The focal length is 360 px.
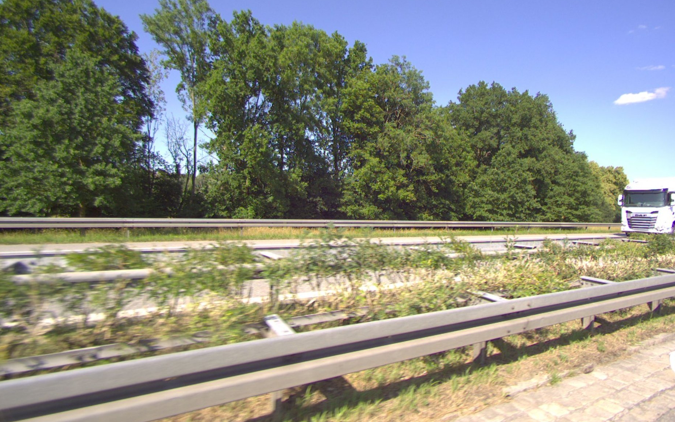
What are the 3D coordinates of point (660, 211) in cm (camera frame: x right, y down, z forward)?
(2110, 3, 2334)

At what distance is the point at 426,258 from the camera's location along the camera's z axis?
3792 mm

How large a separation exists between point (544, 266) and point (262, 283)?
330cm

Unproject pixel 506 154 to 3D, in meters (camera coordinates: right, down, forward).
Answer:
(22.47, -7.17, 47.64)

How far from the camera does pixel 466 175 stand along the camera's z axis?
55.4 metres

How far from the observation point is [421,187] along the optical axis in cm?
5362

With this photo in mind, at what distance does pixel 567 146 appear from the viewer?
6814cm

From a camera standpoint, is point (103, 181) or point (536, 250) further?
point (103, 181)

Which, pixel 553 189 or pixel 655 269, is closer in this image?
pixel 655 269

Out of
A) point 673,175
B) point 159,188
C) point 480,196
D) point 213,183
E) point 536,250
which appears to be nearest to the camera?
point 536,250

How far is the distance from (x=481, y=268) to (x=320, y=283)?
1.92 m

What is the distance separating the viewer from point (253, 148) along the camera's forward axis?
105 feet

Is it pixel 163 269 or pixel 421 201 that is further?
pixel 421 201

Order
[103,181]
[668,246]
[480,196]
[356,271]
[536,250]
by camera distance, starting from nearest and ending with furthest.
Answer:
[356,271] < [536,250] < [668,246] < [103,181] < [480,196]

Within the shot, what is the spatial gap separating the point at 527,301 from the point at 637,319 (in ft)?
9.84

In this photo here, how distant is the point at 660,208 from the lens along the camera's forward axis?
23.4 meters

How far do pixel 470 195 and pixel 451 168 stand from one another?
6720 mm

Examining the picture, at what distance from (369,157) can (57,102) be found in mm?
28805

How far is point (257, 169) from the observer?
1425 inches

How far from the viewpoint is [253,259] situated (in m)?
3.36

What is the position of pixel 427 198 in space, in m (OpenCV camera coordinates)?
(13.54, -1.83, 53.70)

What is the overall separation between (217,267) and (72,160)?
81.1ft

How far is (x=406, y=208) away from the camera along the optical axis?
54.2m
